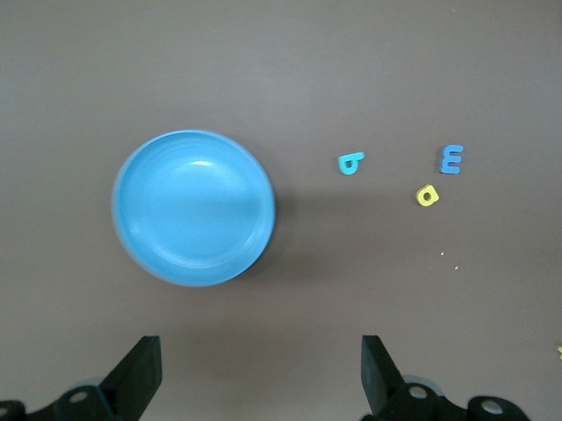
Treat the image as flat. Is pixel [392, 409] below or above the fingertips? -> below
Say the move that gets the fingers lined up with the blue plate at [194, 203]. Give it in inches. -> left: 4.1 and up: 2.0
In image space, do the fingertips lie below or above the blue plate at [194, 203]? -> below
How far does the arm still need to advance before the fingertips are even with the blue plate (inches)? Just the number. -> 10.9
